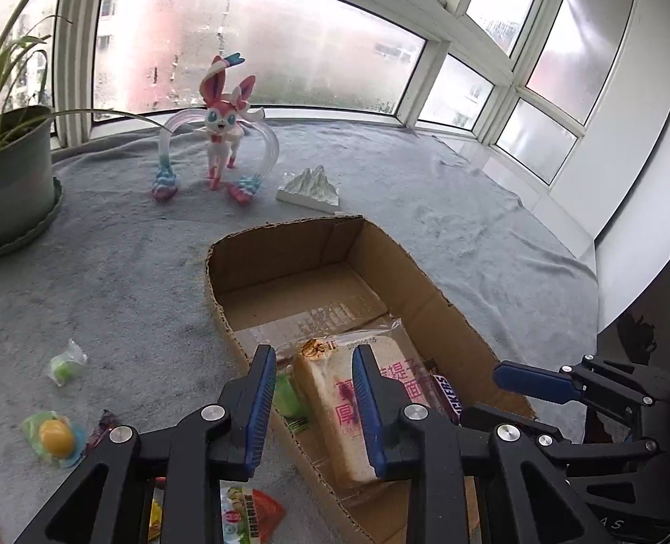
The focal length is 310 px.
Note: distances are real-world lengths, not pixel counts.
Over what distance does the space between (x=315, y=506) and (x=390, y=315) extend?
7.52 inches

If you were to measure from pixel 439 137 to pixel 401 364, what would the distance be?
3.344 feet

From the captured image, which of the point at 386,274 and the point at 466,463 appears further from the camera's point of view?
the point at 386,274

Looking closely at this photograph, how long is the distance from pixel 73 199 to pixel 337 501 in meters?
0.408

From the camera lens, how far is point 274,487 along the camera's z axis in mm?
167

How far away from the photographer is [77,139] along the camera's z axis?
1.054ft

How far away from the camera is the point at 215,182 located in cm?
36.7

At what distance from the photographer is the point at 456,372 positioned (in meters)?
0.256

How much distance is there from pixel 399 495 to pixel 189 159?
1.564ft

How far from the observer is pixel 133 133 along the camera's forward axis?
0.395m

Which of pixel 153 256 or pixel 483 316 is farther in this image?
pixel 483 316

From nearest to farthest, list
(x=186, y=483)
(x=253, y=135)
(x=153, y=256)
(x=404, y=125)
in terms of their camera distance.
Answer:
(x=186, y=483) < (x=153, y=256) < (x=253, y=135) < (x=404, y=125)

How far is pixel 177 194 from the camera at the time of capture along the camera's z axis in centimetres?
33.8

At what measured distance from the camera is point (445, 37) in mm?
672

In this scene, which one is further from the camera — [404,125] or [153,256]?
[404,125]

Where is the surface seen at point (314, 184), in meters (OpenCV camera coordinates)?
(-0.026, -0.115, 0.396)

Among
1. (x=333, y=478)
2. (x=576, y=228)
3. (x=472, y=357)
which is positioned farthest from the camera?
(x=576, y=228)

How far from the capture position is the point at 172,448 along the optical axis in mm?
60

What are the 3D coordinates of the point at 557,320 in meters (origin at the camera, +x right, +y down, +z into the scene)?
(0.384, 0.082, 0.431)

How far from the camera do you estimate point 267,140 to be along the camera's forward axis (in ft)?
1.263

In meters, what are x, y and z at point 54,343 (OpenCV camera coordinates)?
(-0.222, 0.058, 0.168)

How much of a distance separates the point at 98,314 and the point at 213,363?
0.362 ft
